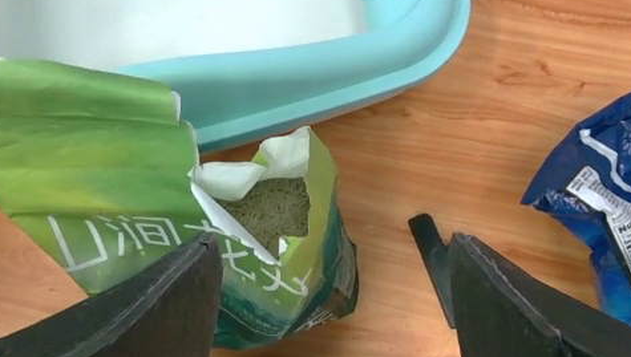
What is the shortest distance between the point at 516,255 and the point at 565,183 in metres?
0.150

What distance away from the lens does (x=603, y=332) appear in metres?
0.080

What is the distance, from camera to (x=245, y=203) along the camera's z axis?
30.5 cm

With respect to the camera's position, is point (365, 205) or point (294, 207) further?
point (365, 205)

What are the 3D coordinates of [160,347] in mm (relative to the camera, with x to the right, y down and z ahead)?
(-27, 30, 102)

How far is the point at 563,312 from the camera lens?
89 millimetres

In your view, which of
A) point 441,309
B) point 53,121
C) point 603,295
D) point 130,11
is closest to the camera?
point 53,121

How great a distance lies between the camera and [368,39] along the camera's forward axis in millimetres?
424

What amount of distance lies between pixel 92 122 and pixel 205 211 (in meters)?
0.069

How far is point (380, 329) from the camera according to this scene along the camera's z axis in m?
0.490

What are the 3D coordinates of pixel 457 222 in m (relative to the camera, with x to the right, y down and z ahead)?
(0.128, 0.039, 0.508)

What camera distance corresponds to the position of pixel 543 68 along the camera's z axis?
54.0 centimetres

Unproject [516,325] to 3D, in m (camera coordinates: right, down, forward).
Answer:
(0.033, 0.024, 0.092)

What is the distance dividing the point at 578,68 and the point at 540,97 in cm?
5.0

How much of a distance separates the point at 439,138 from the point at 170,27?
0.937ft

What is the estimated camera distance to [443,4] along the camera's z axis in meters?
0.432

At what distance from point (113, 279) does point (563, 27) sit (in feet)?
1.544

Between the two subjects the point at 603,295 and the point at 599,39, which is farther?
the point at 599,39

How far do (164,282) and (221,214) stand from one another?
0.602 ft

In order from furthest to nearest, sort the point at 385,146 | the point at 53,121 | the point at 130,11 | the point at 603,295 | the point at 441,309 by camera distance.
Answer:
the point at 130,11 → the point at 385,146 → the point at 441,309 → the point at 603,295 → the point at 53,121

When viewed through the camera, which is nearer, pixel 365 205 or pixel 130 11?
pixel 365 205

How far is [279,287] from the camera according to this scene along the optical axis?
1.022 feet

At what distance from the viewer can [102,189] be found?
288 mm
